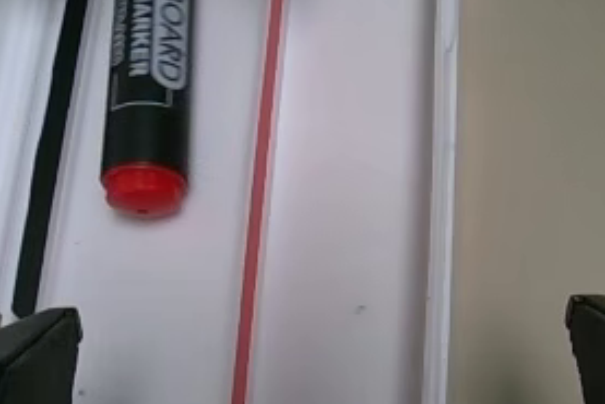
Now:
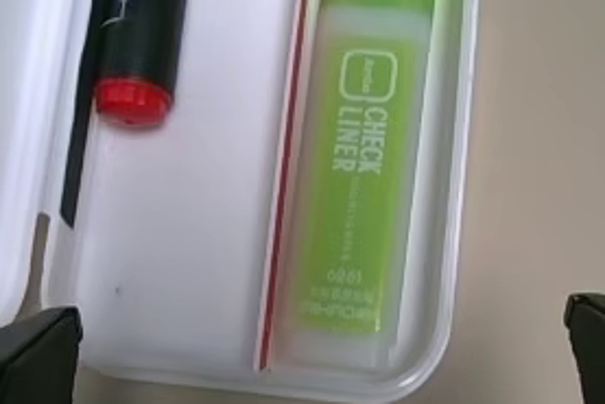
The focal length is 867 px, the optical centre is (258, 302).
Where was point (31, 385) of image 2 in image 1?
on the gripper
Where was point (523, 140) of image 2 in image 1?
[513, 211]
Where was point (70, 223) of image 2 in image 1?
hidden
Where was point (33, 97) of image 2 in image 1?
out of view
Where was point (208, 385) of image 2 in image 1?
out of view
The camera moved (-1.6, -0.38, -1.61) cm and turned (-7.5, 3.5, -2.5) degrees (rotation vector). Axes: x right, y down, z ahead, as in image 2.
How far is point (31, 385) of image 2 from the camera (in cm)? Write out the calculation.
Match in image 1: it moves with the camera, so can't triangulate
Depth ≈ 10.4 cm
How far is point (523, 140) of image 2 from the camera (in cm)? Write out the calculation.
Match in image 1: (513, 211)
Lens distortion: small
With the camera's turn undone = (513, 211) rotated by (7.5, -3.5, 2.5) degrees = (467, 107)
Disparity in x = 467 − 523 = -56 px
Pixels from centre = 467 − 258 = 209 px
Depth = (focal length × move right − pixels from centre × move ahead) / disparity = (867 × (-1.6) − 209 × (-1.61)) / (-56) = (-1387.2 − (-336.49)) / (-56) = -1050.71 / (-56) = 18.8 cm
